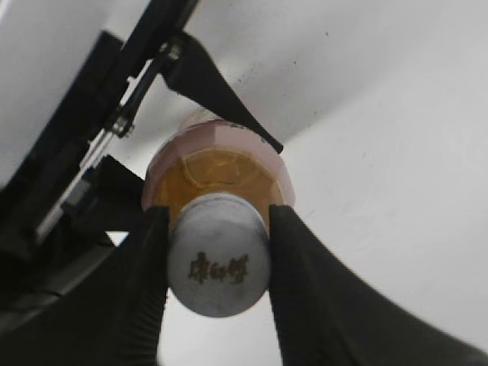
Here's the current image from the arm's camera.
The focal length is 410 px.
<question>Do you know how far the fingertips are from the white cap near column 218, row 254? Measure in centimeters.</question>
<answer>Estimated at 1.6 cm.</answer>
